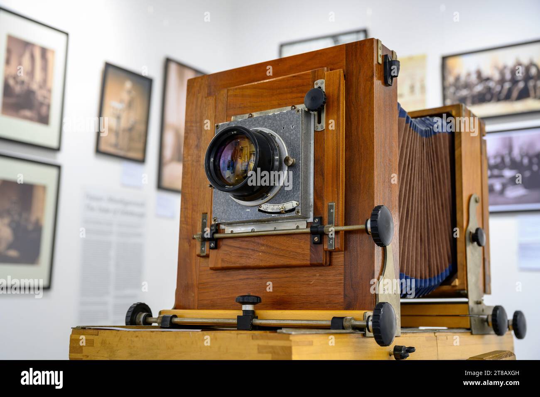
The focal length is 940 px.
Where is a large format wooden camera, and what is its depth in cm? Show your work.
Pixel: (331, 204)
Edge pixels: (182, 171), (487, 244)
Span in the image = √((487 − 182)² + (244 − 171)²) = 314 px
Actual span ≈ 51.9 cm
Distance from the camera = focal length × actual span / span in the image = 940 × 51.9 / 314 = 155.4 cm
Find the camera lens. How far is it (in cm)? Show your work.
Pixel: (241, 161)
Edge pixels: (211, 183), (273, 138)
Span in the image = √((273 − 211)² + (183 − 138)²) = 77 px
Actual span ≈ 12.2 cm
Distance from the camera = focal length × actual span / span in the image = 940 × 12.2 / 77 = 148.9 cm
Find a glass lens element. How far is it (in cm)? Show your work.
Pixel: (235, 159)
Edge pixels: (228, 185), (243, 135)
Span in the image = √((243 − 228)² + (185 − 135)²) = 52 px
Actual span ≈ 8.3 cm
Distance from the camera = focal length × actual span / span in the image = 940 × 8.3 / 52 = 150.0 cm
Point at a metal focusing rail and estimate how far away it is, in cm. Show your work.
Pixel: (249, 321)
Edge pixels: (126, 316), (396, 325)
Span in the image = √((396 − 126)² + (325 − 316)²) = 270 px
Actual span ≈ 41.0 cm
Distance from the camera = focal length × actual span / span in the image = 940 × 41.0 / 270 = 142.7 cm
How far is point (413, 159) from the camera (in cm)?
170.5
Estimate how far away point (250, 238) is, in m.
1.579
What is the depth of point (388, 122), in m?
1.547
